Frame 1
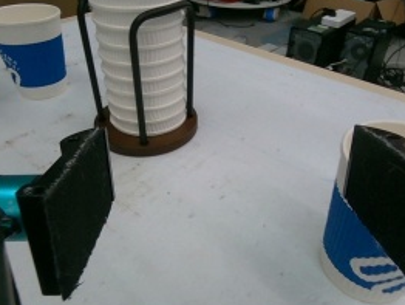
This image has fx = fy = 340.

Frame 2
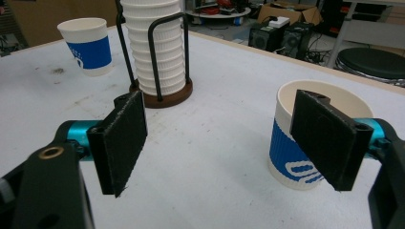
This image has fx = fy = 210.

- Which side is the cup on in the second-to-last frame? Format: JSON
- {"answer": "left"}
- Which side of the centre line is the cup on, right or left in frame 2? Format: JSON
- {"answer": "left"}
